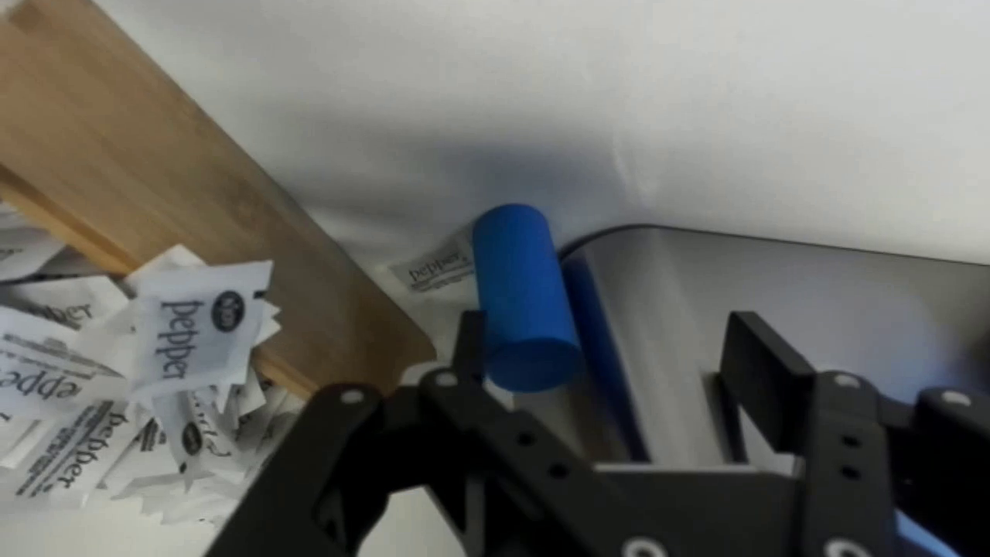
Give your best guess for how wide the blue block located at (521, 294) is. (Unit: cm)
2.7 cm.
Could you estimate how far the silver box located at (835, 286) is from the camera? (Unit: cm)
21.9 cm.
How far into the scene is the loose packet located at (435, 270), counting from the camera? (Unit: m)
0.224 m.
